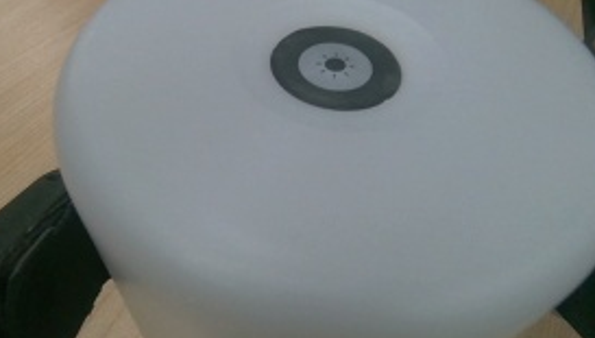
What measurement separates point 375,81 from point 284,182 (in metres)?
0.02

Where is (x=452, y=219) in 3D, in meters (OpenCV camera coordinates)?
(0.017, 0.006, 0.054)

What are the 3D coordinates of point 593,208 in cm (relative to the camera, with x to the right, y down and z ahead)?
(3.4, 0.5, 5.8)

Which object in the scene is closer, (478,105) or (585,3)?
(478,105)

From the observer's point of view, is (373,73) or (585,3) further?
(585,3)

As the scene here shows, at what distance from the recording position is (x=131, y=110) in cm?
5.9

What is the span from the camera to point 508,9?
0.08 m

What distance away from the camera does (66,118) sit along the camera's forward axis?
2.31 inches

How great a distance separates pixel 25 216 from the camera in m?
0.07

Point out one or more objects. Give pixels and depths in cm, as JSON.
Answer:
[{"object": "white cylinder", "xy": [334, 177], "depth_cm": 5.6}]

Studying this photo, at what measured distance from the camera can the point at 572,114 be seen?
0.07 metres

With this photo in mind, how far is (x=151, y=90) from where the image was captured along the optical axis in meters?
0.06

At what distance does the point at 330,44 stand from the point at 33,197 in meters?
0.05

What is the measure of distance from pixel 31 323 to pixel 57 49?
0.712 ft

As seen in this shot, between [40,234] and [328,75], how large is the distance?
48 mm

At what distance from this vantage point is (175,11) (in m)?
0.07

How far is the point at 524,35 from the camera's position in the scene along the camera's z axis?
0.242 feet
